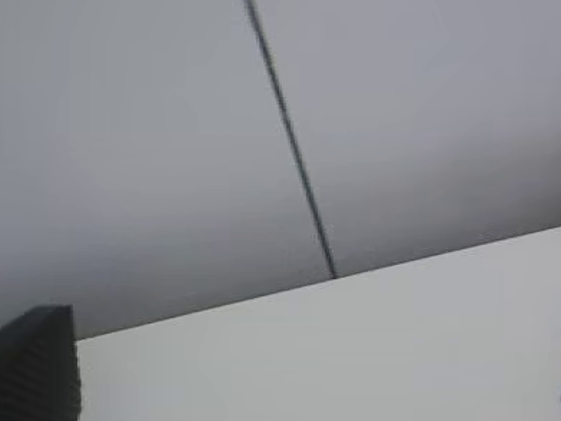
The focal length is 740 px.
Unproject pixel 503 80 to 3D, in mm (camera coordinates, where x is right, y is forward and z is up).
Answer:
(149, 485, 87)

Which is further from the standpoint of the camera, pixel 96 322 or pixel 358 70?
pixel 96 322

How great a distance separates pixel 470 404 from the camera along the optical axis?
0.385 m

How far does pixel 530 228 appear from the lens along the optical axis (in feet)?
1.905

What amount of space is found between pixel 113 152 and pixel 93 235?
0.240 feet

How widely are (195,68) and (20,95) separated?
0.100 meters

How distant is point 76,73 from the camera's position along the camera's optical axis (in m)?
0.430

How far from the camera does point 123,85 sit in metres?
0.440

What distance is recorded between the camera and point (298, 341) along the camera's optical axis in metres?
0.441

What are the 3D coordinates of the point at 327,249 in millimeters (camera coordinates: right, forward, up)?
(35, 559, -30)

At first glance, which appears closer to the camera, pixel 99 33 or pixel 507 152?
pixel 99 33

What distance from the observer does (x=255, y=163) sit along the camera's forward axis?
0.494 metres

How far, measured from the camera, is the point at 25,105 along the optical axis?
1.440 ft

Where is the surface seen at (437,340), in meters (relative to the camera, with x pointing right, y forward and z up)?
(0.089, 0.419, -0.074)

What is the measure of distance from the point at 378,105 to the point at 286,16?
0.093 metres

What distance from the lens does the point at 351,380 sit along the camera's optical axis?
1.356 feet

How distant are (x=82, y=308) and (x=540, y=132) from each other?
1.175 feet

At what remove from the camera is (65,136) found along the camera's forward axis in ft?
1.503

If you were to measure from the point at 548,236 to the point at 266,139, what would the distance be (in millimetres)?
190

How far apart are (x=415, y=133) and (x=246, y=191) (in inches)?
4.84

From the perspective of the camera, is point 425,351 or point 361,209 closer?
point 425,351
